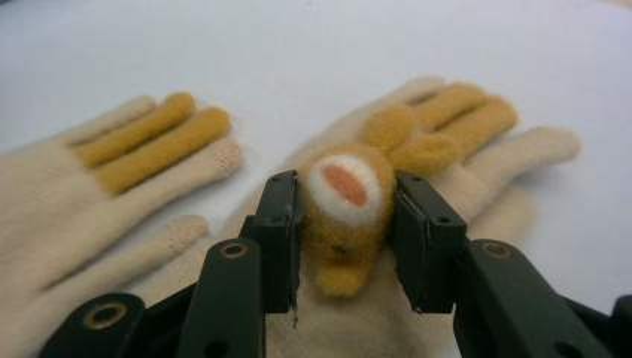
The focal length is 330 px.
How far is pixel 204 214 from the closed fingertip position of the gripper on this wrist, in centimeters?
6.7

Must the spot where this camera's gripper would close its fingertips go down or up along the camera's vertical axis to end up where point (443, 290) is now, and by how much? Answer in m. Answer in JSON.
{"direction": "down", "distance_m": 0.019}

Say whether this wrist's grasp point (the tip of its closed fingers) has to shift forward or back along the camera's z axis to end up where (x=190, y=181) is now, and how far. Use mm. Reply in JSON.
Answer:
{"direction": "forward", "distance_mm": 38}

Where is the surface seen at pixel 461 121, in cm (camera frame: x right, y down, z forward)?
(6.6, -2.6, 14.7)

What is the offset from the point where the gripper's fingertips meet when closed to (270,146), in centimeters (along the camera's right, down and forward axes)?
(-3.2, -2.3, 5.4)

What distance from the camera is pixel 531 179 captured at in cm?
14.5

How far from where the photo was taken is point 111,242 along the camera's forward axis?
4.92 inches

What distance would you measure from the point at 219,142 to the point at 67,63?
13.7 cm

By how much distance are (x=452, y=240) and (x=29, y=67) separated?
269 mm

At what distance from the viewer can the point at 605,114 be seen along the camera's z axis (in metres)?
0.17

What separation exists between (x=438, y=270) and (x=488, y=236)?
0.06 m

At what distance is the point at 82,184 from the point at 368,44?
17.9 centimetres

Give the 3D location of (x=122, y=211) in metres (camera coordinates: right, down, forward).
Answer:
(-0.083, 0.014, 0.139)

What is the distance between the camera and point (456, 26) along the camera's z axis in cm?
22.1

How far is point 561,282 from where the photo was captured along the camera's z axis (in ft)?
0.41

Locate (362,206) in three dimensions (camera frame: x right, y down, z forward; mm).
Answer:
(13, 8, 91)

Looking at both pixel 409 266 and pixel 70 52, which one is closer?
pixel 409 266

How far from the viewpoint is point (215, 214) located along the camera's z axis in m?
0.14

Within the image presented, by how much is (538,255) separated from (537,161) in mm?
38

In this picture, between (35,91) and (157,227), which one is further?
(35,91)

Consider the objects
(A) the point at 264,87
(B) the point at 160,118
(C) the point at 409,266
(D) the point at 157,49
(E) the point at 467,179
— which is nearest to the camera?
(C) the point at 409,266

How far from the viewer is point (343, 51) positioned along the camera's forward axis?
0.21m

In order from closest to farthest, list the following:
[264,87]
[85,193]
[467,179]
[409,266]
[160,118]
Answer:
[409,266], [467,179], [85,193], [160,118], [264,87]

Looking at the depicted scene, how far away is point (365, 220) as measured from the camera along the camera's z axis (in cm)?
9.2

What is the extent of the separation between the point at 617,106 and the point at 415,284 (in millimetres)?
182

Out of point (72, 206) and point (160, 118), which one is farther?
point (160, 118)

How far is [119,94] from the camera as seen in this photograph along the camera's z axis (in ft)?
0.63
